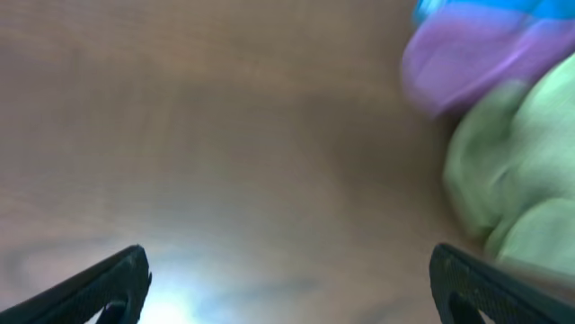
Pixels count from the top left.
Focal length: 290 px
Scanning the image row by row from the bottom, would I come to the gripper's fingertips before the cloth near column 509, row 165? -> yes
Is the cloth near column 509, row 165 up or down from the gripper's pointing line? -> down
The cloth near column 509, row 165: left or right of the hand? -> right
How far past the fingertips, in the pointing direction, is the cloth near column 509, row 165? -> 14.8 cm
